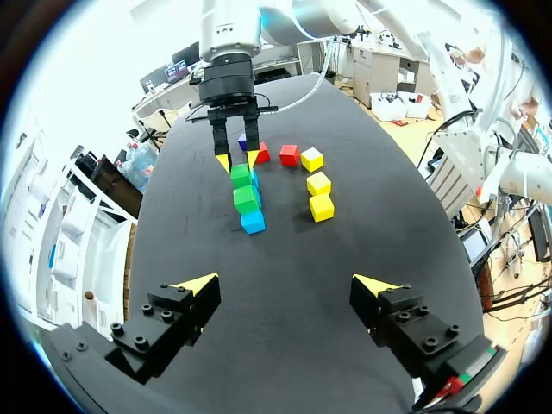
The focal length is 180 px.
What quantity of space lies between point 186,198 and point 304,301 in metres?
0.321

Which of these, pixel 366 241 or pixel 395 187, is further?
pixel 395 187

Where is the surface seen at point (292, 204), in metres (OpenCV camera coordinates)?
(0.015, -0.011, 0.313)

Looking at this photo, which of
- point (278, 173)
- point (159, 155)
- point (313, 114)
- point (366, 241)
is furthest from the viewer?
point (159, 155)

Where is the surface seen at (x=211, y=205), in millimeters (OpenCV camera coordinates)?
(-144, -11, 343)

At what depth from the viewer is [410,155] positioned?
4.250ft

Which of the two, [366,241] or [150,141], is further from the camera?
[150,141]

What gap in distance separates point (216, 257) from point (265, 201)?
0.432ft

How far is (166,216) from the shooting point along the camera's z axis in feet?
1.162

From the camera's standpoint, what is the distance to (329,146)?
374mm

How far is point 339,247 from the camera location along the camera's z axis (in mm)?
261

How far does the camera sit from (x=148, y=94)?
1.848 m

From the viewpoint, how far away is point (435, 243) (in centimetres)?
22.5

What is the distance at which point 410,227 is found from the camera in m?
0.251

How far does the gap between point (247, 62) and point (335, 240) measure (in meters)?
0.293

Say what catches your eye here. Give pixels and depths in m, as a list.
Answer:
- cubes (247, 198): 0.261 m

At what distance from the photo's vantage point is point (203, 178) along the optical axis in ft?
1.280

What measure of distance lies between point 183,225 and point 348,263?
315 millimetres
